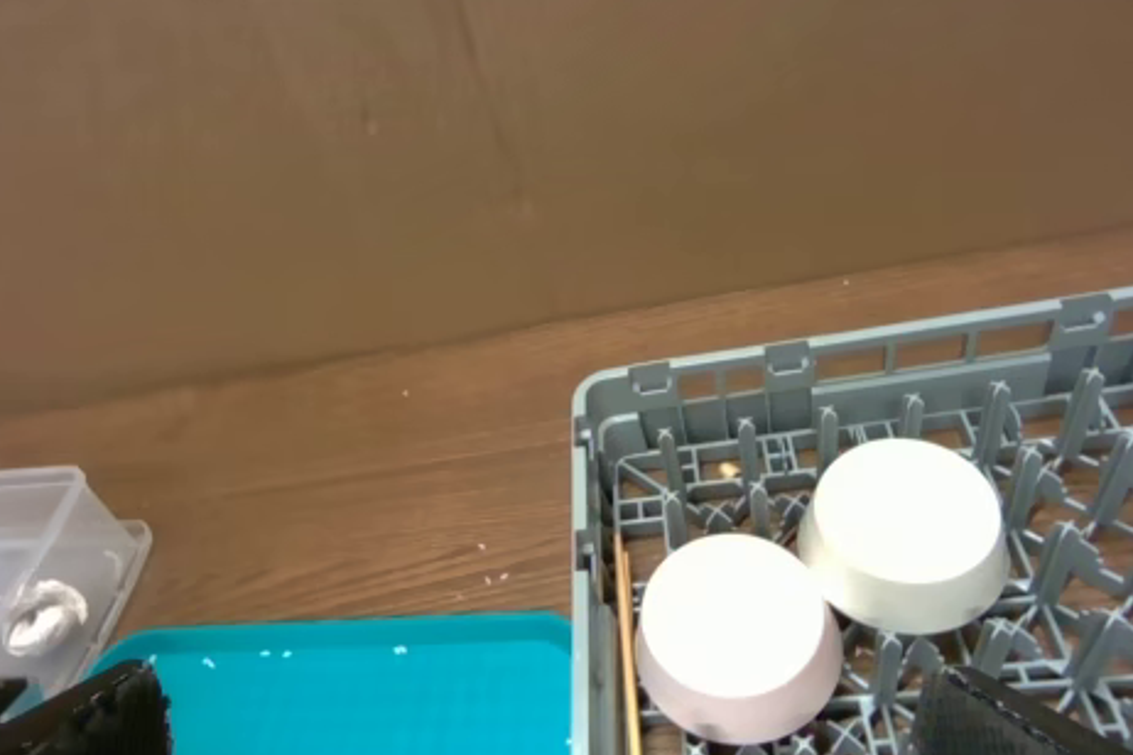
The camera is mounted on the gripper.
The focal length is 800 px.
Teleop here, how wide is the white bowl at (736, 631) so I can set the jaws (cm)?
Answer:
Best guess: 10.7 centimeters.
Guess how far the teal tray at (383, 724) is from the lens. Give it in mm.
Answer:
Roughly 542 millimeters from the viewpoint.
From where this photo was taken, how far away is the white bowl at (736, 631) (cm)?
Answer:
Somewhere near 42.4 centimeters.
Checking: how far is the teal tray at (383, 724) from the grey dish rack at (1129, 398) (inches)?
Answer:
22.1 inches
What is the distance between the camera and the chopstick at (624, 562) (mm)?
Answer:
About 558 millimeters from the camera.
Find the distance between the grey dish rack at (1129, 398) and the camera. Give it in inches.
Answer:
Looks like 21.6 inches.
